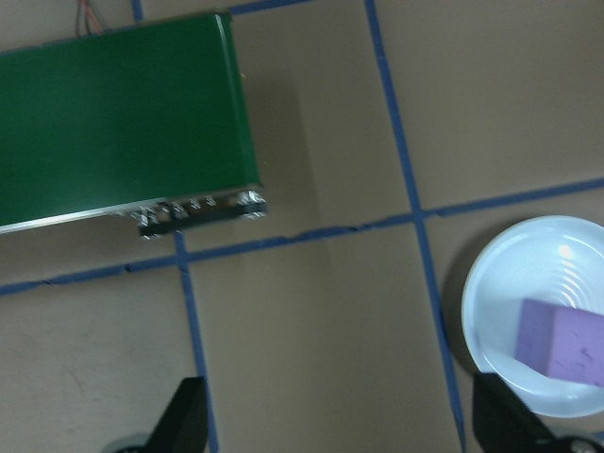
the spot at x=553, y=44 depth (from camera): 0.443m
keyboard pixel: Not in view
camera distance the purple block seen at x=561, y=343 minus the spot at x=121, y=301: -0.067m
